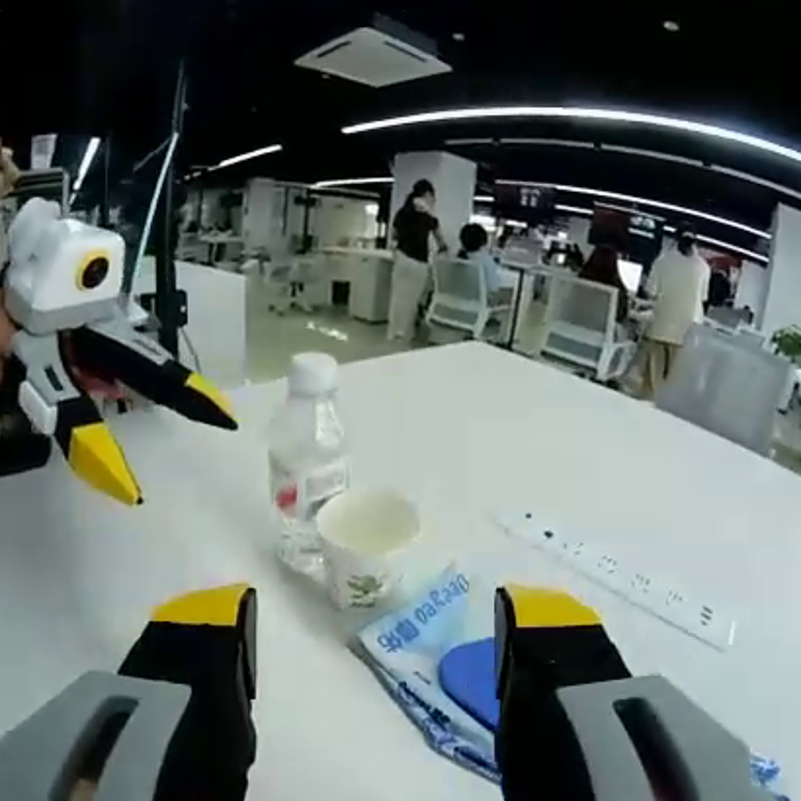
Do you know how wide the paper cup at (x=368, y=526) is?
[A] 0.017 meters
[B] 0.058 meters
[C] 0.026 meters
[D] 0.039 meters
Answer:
B
